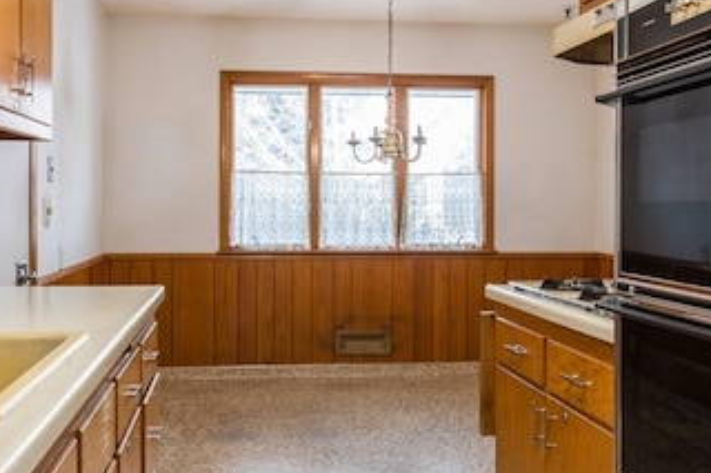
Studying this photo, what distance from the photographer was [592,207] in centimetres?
530

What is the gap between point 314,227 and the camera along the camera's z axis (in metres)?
4.97

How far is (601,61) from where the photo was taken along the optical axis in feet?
8.19

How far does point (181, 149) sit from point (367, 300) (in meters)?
1.71

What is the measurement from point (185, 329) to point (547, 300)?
3335 millimetres

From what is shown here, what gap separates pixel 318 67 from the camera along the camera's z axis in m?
4.92

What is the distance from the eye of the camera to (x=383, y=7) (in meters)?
4.64

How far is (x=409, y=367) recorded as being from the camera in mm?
5006

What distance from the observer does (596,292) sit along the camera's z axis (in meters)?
2.17

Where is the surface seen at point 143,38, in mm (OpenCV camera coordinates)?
(-1500, -1395, 4729)

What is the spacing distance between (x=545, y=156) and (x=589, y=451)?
148 inches

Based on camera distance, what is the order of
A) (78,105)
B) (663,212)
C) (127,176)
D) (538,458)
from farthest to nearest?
1. (127,176)
2. (78,105)
3. (538,458)
4. (663,212)

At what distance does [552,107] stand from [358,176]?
1544mm

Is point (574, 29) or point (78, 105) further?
point (78, 105)

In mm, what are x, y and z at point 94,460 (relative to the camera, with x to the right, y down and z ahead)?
(-462, 394, 1208)

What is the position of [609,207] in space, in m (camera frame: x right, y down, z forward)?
(1.82, -0.22, 5.12)

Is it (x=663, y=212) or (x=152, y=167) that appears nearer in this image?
(x=663, y=212)

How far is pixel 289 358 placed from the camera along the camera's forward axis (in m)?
4.95

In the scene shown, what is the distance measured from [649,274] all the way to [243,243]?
12.3ft

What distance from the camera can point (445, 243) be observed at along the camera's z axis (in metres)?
5.14

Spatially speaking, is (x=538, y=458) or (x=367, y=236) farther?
(x=367, y=236)

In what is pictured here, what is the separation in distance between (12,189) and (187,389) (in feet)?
7.08

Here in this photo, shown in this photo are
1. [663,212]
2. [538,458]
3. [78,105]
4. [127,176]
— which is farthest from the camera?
[127,176]
